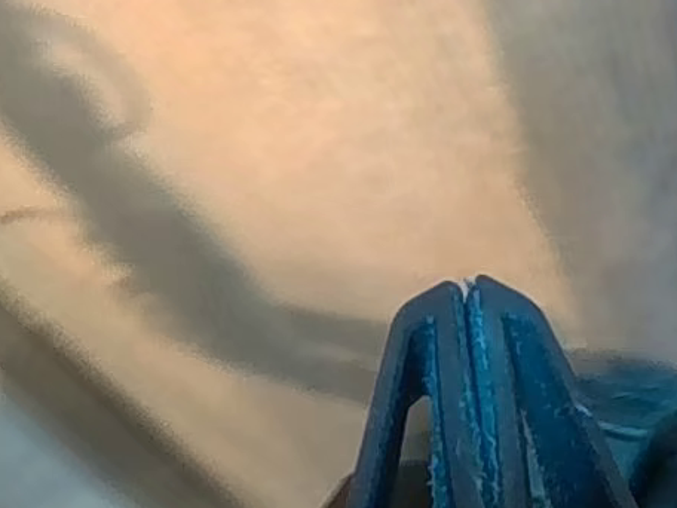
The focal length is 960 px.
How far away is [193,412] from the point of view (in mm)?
850

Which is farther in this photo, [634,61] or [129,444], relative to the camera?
[129,444]

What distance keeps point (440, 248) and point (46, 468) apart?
0.613 metres

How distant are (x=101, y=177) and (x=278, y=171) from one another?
0.495 feet

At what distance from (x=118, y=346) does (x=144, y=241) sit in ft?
0.757

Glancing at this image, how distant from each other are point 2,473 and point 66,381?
101 mm

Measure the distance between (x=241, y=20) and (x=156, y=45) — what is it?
0.059 m

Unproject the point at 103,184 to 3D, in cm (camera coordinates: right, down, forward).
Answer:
(-13.6, -3.8, 56.8)

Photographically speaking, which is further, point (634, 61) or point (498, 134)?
point (498, 134)

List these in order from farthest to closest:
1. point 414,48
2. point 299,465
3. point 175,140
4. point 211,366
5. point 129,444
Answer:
point 129,444 > point 299,465 > point 211,366 > point 175,140 > point 414,48

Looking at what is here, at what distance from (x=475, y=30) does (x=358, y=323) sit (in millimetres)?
246

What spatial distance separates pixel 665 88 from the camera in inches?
11.58

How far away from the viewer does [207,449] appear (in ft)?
3.017

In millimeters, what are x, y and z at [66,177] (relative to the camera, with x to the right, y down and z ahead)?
(-163, -44, 588)

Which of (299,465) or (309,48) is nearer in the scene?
(309,48)

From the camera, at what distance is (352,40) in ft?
1.168

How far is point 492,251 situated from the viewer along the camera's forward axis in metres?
0.412

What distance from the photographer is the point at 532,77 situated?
1.057 feet

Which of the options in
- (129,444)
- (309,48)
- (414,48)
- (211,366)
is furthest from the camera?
(129,444)

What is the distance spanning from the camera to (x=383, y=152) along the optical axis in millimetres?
399

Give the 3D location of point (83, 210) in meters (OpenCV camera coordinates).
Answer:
(-0.158, -0.025, 0.610)

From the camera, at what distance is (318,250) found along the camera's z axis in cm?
49.4

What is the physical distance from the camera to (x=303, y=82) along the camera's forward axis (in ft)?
1.282
